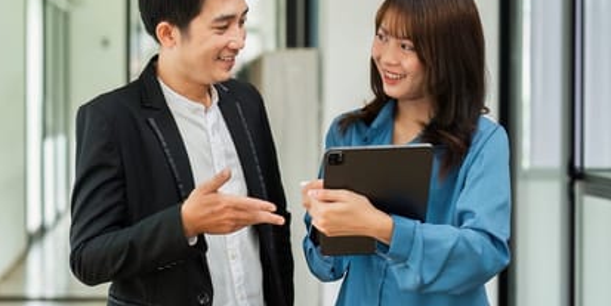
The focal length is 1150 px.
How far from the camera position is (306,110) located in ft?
19.2

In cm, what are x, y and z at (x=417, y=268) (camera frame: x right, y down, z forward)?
(17, 18, 176)

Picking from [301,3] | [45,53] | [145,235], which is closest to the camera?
[145,235]

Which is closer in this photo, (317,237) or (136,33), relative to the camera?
(317,237)

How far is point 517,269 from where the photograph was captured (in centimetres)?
543

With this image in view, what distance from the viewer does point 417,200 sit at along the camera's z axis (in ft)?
5.96

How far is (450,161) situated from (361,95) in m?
3.62

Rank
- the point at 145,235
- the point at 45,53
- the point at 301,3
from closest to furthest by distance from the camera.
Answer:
1. the point at 145,235
2. the point at 301,3
3. the point at 45,53

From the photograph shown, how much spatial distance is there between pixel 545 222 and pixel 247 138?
127 inches

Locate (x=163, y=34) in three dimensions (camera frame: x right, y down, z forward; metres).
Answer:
(-0.24, -0.20, 1.94)

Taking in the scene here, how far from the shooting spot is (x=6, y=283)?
7890 millimetres

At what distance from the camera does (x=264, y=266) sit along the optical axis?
80.4 inches

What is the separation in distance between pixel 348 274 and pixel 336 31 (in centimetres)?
353

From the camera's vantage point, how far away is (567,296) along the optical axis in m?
4.68

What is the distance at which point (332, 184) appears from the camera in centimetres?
177

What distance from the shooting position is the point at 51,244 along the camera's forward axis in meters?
9.67

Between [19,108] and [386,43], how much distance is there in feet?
21.3

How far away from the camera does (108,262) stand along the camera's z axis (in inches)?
70.6

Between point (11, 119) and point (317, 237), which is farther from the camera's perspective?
point (11, 119)

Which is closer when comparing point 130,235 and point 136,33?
point 130,235

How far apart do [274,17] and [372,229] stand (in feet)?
19.0

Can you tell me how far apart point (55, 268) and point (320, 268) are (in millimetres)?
6764

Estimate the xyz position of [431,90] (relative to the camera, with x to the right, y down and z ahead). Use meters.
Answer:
(0.21, -0.10, 1.91)
